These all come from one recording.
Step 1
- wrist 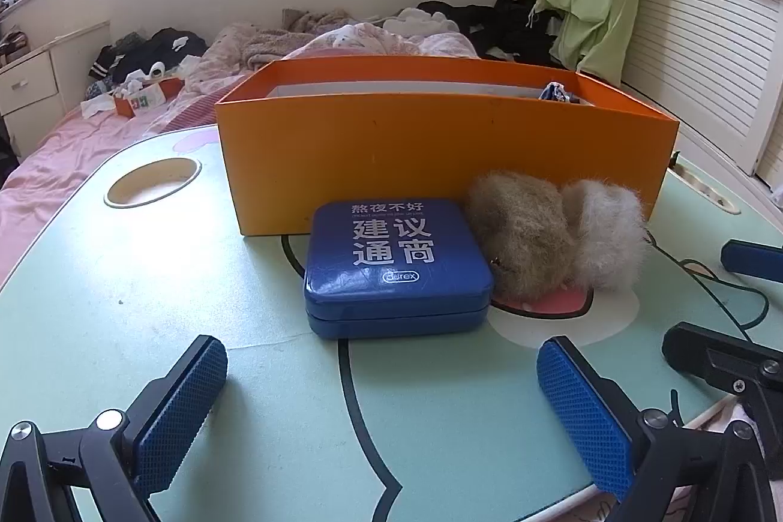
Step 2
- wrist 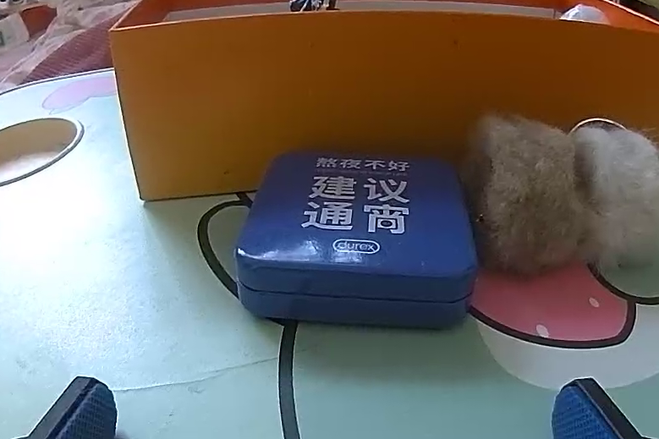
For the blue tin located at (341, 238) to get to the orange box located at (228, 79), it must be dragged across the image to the left.
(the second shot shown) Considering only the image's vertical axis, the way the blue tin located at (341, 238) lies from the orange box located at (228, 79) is down.
